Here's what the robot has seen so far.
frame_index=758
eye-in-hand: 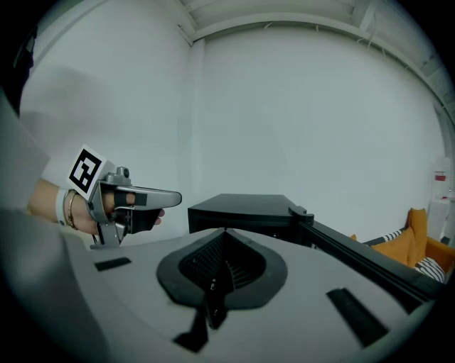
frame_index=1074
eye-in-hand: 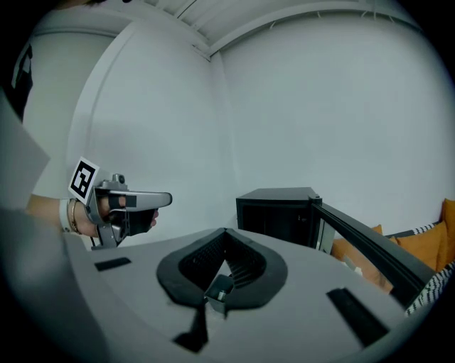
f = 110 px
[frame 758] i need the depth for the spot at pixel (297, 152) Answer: 54.7 centimetres
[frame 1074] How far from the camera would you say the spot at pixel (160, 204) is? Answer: 16.5 centimetres
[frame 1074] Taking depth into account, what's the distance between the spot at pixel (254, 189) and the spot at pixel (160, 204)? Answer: 76.6 centimetres
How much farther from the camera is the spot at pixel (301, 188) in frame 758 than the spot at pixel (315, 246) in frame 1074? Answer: 25.9 centimetres
